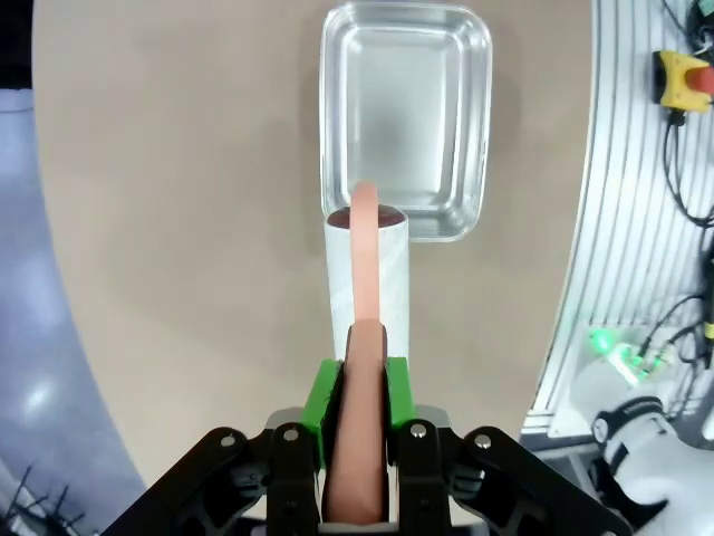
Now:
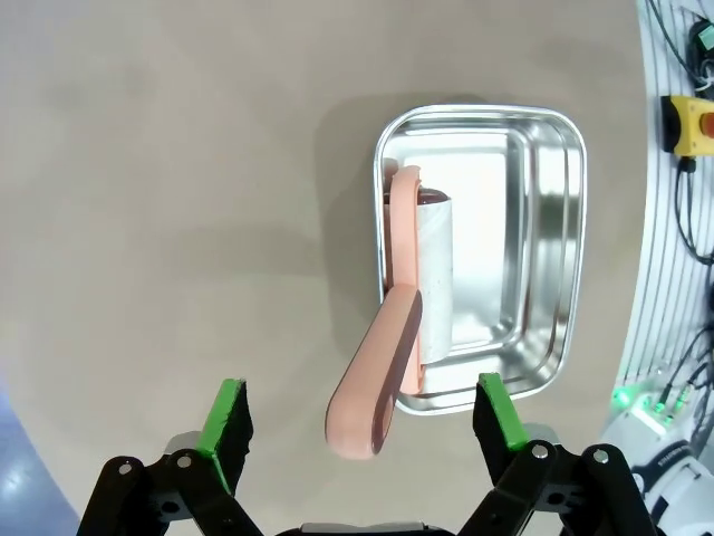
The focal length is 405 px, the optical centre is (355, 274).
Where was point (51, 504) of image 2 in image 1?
[69, 407]
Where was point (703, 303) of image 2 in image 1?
[695, 267]
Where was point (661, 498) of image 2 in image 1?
[622, 445]
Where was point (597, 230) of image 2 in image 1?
[535, 127]
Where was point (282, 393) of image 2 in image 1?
[259, 223]
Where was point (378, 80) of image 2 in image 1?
out of view
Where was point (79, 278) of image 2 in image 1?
[127, 123]
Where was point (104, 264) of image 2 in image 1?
[146, 113]
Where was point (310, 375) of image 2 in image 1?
[281, 210]
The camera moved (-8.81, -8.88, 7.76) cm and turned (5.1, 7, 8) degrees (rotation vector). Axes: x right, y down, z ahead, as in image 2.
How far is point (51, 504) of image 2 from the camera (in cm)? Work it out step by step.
Same point in image 1: (69, 407)
Lens distortion: too large to triangulate
Depth by eye ≈ 159.0 cm
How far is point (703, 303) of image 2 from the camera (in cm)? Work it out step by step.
Same point in image 1: (695, 267)
Lens distortion: too large to triangulate
Depth by eye ≈ 52.0 cm
